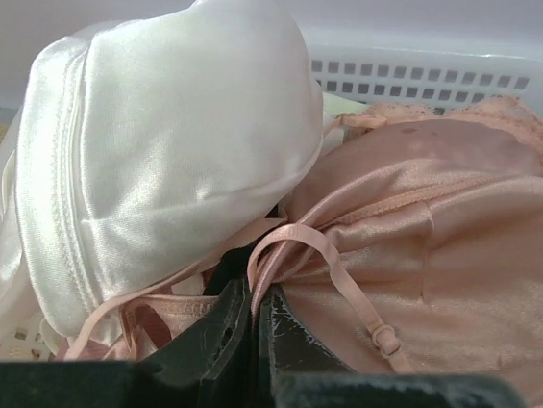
Please estimate how far the white basket at 461,75 lies from the thin pink strap at 317,244. approximately 17.4 cm
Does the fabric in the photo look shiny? Yes, the fabric has a satin-like shine.
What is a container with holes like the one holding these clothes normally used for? Holding or carrying laundry
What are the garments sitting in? They are in a white plastic basket with small square holes.
Please give distance of pixel 381,63 from the pink bra at 461,254. approximately 14.4 cm
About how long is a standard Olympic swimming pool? 50 metres
How far does the white satin bra at 155,147 sit from pixel 226,23? approximately 4.7 cm
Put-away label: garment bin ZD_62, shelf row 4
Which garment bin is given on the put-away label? ZD_62
